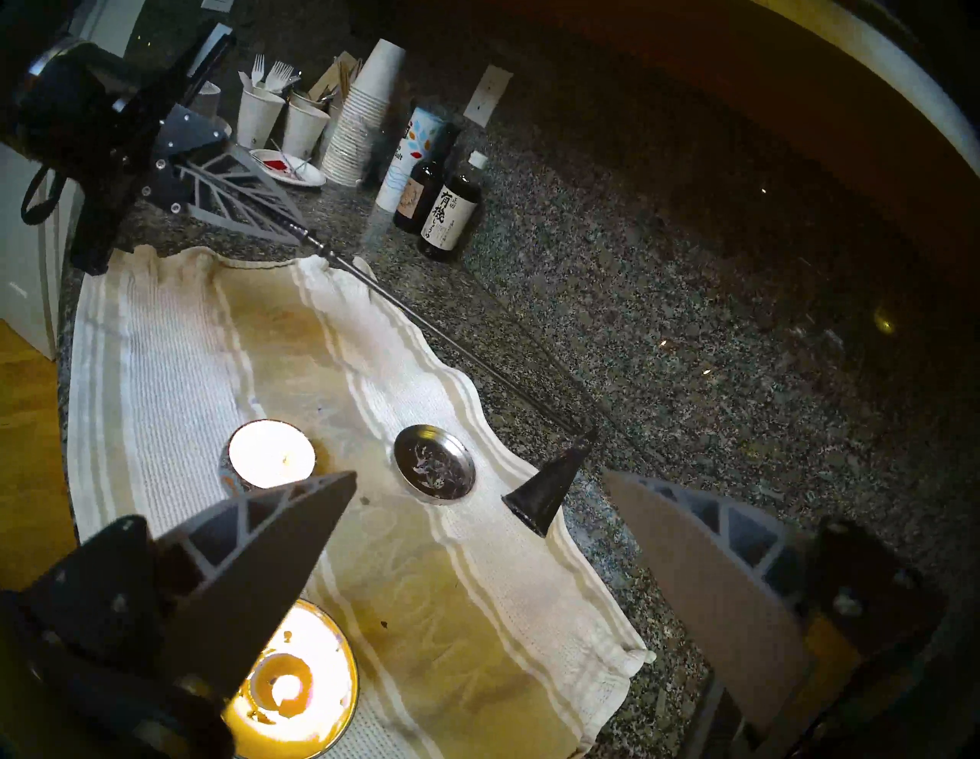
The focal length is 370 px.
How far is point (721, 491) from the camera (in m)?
0.502
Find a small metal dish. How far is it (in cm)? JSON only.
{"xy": [433, 462], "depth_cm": 34.3}
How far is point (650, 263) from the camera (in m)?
0.528
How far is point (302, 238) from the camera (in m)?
0.195
